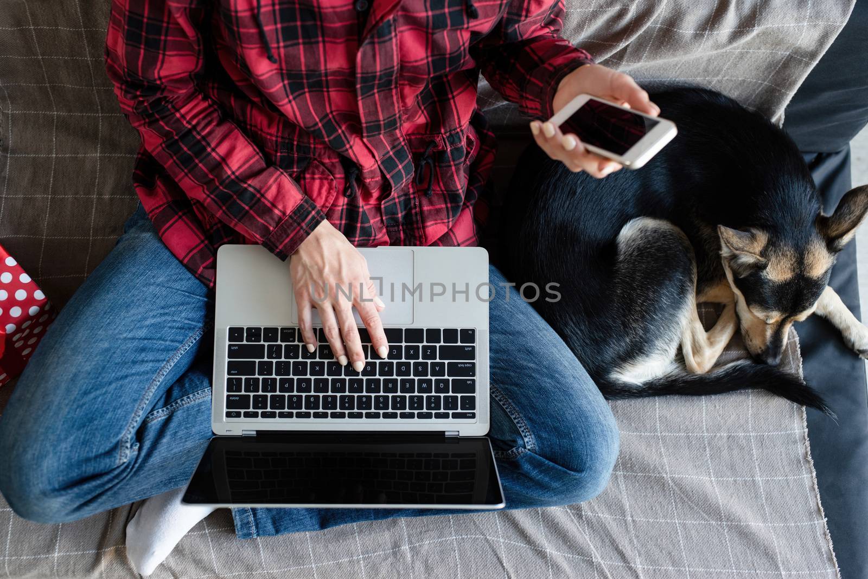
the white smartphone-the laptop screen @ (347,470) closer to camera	The white smartphone
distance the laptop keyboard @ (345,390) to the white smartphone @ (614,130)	418 millimetres
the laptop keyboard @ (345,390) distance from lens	862 millimetres
